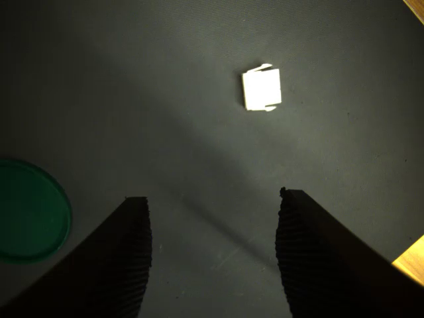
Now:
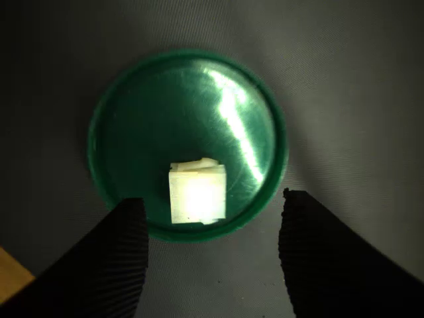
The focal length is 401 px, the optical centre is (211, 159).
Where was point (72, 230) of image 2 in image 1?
out of view
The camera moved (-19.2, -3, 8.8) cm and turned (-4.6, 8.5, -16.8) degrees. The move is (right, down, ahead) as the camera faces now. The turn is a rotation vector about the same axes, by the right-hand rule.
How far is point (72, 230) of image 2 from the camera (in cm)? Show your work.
In image 1: out of view, so can't triangulate
Depth: about 19.9 cm
